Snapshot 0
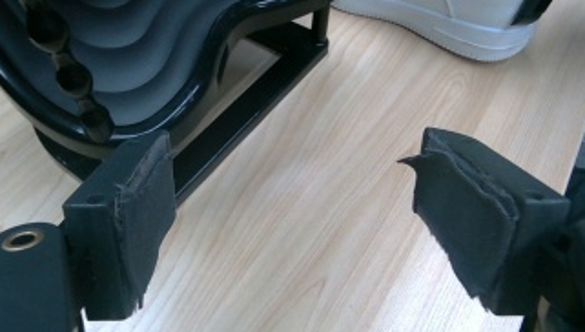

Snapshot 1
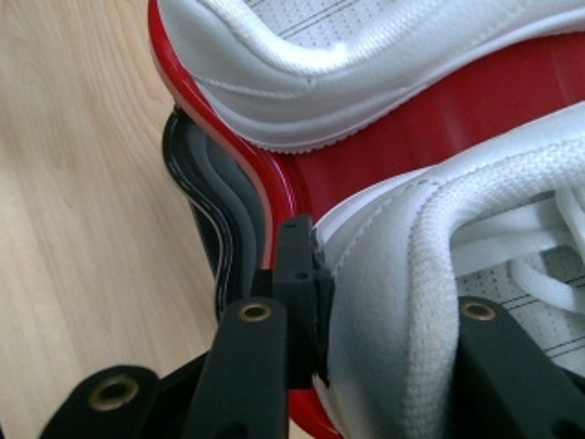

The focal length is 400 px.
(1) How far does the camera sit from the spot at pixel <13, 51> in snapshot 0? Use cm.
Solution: 21.1
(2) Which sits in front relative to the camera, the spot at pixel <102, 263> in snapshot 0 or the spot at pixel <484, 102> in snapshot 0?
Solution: spot at pixel <102, 263> in snapshot 0
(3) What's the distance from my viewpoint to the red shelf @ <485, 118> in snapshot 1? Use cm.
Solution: 17.8
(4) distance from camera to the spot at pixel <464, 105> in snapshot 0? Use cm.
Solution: 38.6
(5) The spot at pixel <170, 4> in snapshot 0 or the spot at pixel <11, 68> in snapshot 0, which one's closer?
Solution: spot at pixel <11, 68> in snapshot 0
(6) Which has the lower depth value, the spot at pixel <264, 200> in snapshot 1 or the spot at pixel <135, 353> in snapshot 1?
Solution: spot at pixel <264, 200> in snapshot 1
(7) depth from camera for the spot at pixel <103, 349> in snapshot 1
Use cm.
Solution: 44.7
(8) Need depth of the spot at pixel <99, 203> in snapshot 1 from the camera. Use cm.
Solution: 46.4
